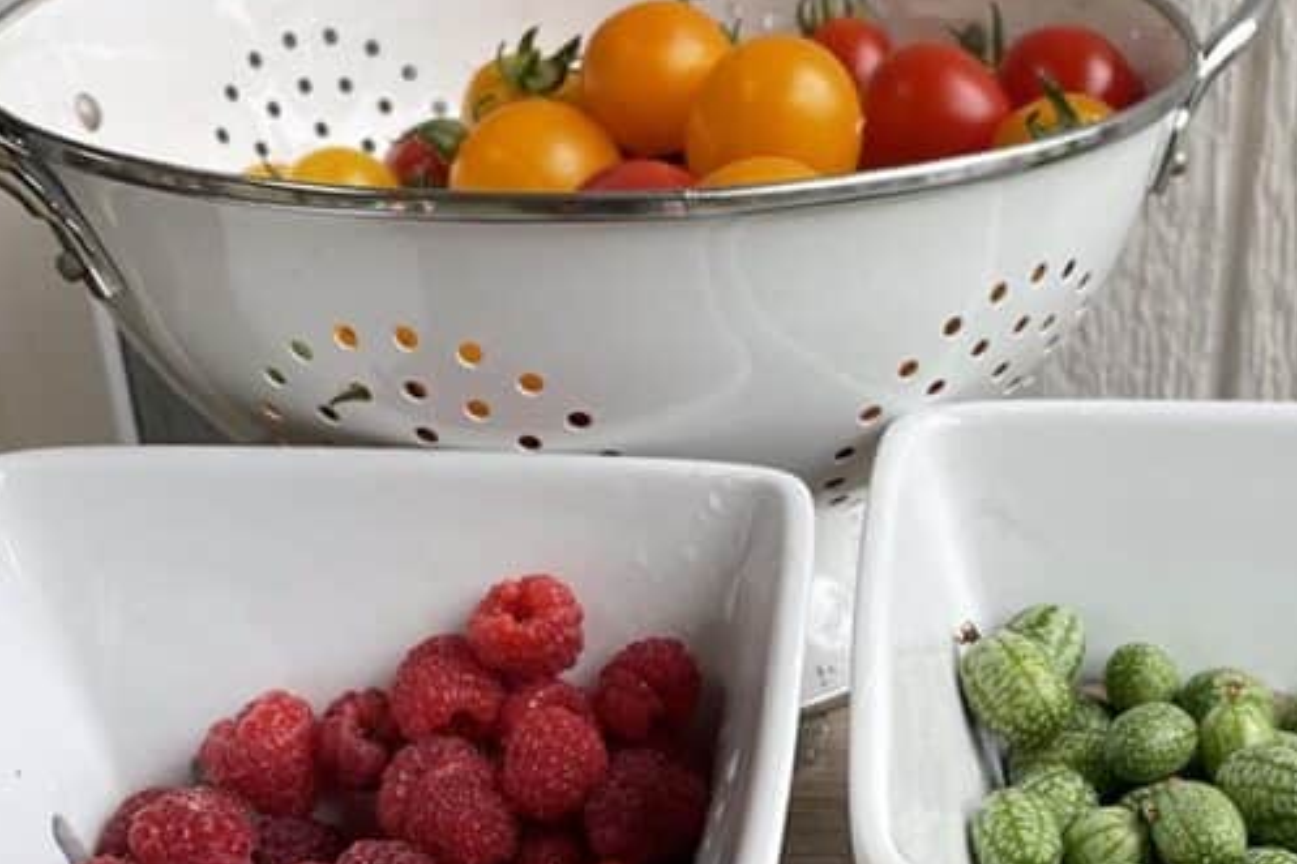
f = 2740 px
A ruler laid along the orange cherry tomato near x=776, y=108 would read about 2.9 cm.
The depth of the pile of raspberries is 42.5 cm.
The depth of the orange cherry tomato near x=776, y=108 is 45.7 cm.
